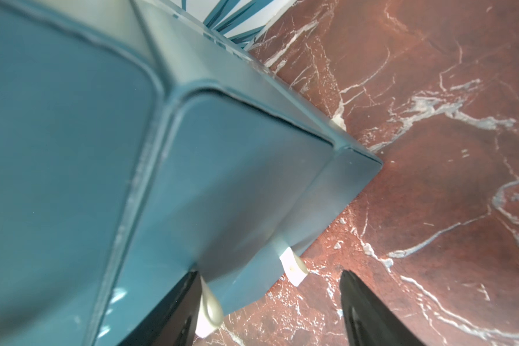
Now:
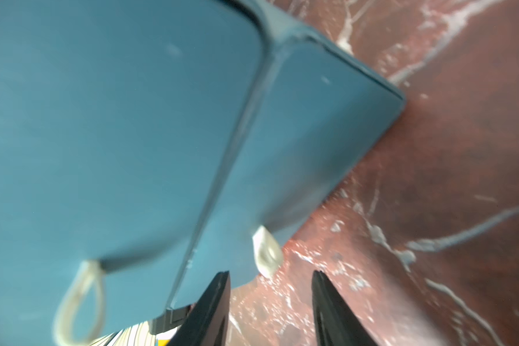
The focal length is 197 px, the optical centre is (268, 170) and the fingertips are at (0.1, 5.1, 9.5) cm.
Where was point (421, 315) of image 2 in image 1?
[399, 300]
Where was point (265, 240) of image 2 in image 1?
[293, 258]
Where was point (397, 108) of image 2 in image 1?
[379, 169]
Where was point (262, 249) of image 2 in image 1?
[291, 264]
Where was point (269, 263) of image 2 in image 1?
[297, 276]
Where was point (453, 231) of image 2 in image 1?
[414, 244]
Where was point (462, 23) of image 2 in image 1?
[410, 124]
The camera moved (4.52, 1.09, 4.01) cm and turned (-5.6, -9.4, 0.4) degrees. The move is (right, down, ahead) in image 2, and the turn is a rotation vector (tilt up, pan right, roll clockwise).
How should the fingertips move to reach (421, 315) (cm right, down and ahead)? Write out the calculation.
Match in image 1: (399, 300)
Lens distortion: small, but non-square pixels can throw off triangulation
Estimated depth ≈ 8.5 cm
Right of the camera ≈ 6.6 cm
Down from the camera ≈ 5.9 cm
From the fingertips = (right, down, depth) − fingertips = (6.6, 5.9, 8.5) − (0.1, 5.1, 9.5) = (6.5, 0.8, -1.0) cm
Between the fingers? no
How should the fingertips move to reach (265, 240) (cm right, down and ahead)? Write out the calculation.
Match in image 1: (293, 258)
Lens distortion: small
Without the rotation = (293, 258) rotated by (5.6, 9.4, -0.4) degrees = (326, 238)
Shift in x = 326 − 265 = 61 px
Pixels from centre = 326 − 268 = 58 px
Depth = (focal length × move right − pixels from centre × move ahead) / shift = (197 × 4.52 − 58 × 4.01) / 61 = (890.44 − 232.58) / 61 = 657.86 / 61 = 10.8 cm
Right of the camera ≈ -0.2 cm
Down from the camera ≈ 3.6 cm
From the fingertips = (right, down, depth) − fingertips = (-0.2, 3.6, 10.8) − (0.1, 5.1, 9.5) = (-0.3, -1.5, 1.3) cm
Between the fingers? no
